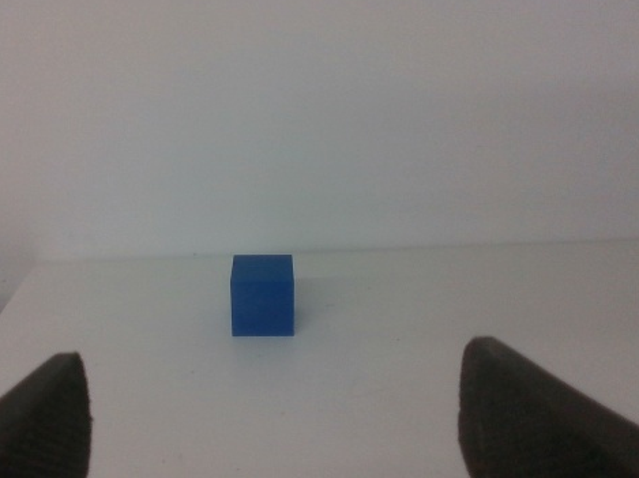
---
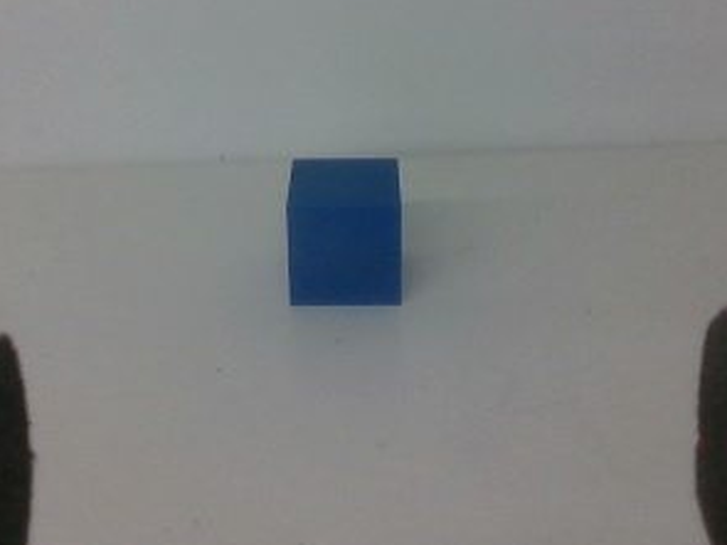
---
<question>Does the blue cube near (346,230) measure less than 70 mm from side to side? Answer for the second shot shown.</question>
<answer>yes</answer>
